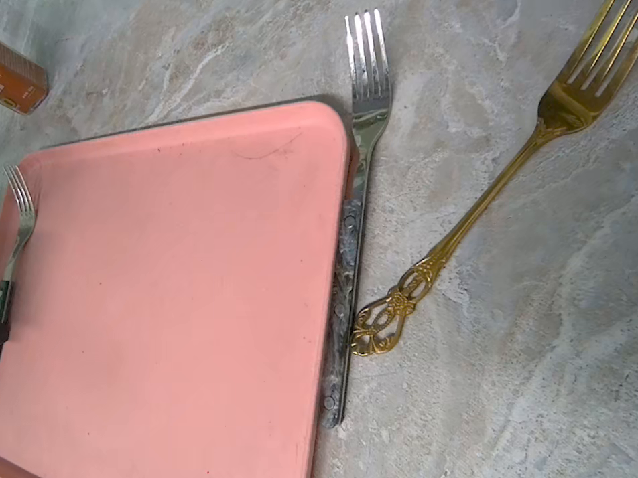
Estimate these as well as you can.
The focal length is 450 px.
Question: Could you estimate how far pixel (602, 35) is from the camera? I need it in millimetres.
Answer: 212mm

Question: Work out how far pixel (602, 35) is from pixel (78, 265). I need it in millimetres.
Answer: 354mm

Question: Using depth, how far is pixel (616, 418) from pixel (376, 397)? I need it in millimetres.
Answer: 100mm

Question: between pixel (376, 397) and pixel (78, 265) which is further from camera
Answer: pixel (78, 265)

